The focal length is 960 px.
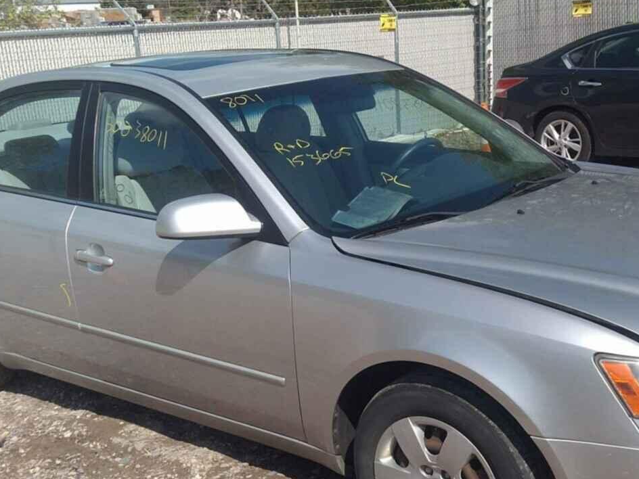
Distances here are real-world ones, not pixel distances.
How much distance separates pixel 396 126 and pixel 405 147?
0.15m

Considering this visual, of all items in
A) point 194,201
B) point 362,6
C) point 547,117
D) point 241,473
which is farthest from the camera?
point 362,6

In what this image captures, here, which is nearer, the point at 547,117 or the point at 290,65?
the point at 290,65

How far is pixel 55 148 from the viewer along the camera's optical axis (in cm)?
439

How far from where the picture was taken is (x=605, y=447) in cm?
261

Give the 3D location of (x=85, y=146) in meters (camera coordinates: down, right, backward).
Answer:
(-0.38, -0.97, -4.20)

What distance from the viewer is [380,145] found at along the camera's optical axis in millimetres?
3872

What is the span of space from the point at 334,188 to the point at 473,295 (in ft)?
2.88

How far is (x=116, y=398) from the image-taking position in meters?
4.48

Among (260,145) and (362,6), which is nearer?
(260,145)

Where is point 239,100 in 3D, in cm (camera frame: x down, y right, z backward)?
(-54, -31, -384)

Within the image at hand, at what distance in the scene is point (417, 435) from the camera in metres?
3.03

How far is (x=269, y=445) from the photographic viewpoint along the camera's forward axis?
3678 millimetres

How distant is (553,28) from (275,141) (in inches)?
484

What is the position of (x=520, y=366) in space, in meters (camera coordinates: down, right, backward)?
(0.37, 0.58, -2.73)

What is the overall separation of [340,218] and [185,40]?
28.4 feet

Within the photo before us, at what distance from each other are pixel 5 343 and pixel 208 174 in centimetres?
164

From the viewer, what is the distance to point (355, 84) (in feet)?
13.7

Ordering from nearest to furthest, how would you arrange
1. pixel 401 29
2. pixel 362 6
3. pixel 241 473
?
pixel 241 473 < pixel 401 29 < pixel 362 6

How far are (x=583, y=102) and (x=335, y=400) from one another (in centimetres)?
720

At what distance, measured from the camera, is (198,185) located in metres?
3.73

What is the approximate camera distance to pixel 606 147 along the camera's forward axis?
9626 millimetres

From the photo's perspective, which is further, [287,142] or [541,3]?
[541,3]
